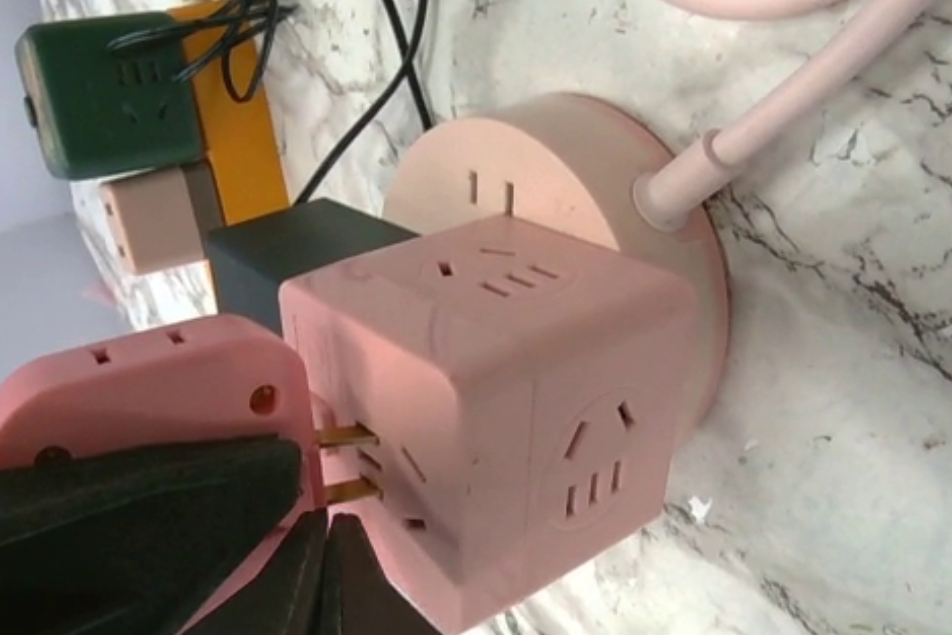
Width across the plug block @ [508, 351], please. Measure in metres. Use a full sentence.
A gripper closing on the plug block @ [508, 351] needs an opening of about 0.068 metres.
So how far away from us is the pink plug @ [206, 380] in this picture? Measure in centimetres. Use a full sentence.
The camera is separated from the pink plug @ [206, 380] by 13.2 centimetres.
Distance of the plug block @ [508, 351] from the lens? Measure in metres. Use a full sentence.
Along the camera's viewing axis, the plug block @ [508, 351] is 0.128 metres out.
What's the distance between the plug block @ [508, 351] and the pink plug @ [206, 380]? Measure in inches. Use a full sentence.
Measured in 3D, the distance from the plug block @ [508, 351] to the pink plug @ [206, 380] is 2.0 inches.
